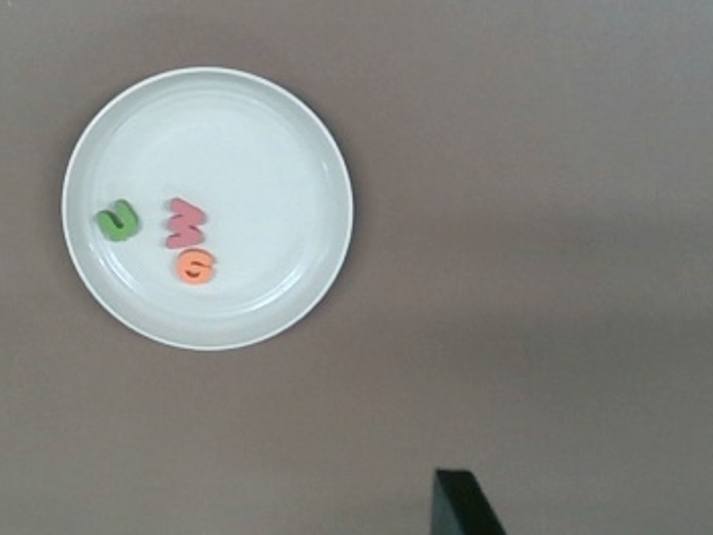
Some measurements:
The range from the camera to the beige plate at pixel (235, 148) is 0.54 meters.
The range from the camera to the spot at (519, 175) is 0.57 meters.
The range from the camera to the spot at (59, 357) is 0.57 meters.
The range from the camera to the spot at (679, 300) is 0.61 meters.
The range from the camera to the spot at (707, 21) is 0.55 meters.
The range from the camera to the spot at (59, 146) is 0.53 meters.
